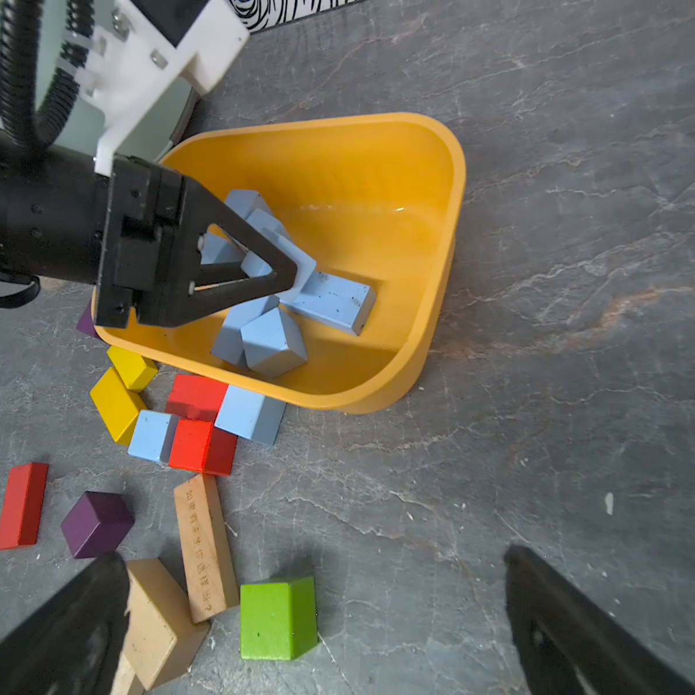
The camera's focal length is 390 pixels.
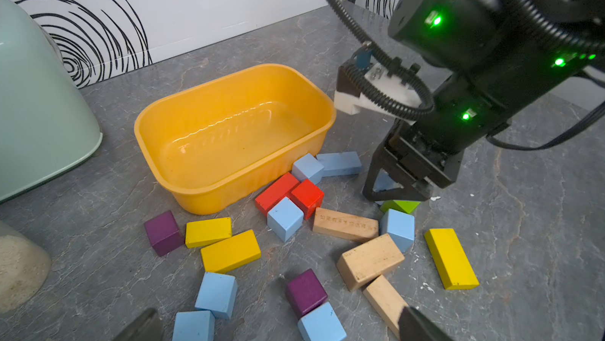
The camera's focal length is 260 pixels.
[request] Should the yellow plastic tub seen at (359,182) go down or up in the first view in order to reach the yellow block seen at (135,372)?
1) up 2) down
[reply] 2
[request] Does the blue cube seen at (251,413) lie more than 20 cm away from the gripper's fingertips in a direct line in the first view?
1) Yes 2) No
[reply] 2
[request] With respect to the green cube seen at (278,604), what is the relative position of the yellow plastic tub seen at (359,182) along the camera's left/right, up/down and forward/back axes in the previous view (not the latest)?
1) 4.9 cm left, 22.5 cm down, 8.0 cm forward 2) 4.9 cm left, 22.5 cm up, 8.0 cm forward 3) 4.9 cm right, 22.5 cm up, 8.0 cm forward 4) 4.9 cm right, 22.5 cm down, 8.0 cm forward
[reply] 3
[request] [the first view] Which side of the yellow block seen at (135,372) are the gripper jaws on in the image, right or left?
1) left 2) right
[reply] 2
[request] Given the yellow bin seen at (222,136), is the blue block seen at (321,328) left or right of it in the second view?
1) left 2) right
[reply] 2
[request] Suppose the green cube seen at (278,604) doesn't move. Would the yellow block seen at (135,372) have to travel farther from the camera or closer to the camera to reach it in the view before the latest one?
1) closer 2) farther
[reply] 1
